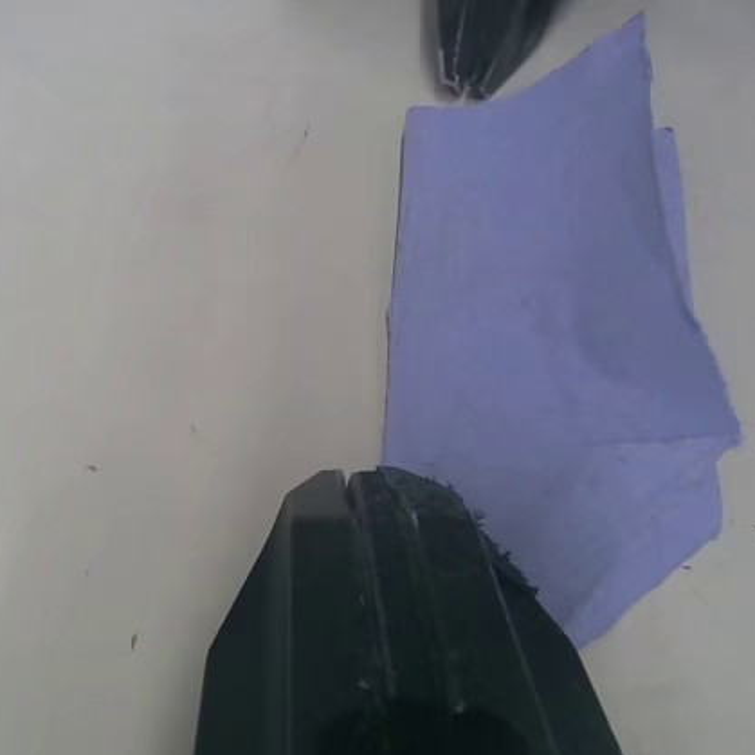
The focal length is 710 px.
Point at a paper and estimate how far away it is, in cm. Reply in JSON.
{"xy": [559, 388], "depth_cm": 10.2}
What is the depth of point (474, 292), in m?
0.12
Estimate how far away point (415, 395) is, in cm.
10.8
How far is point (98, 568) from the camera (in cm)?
9.8
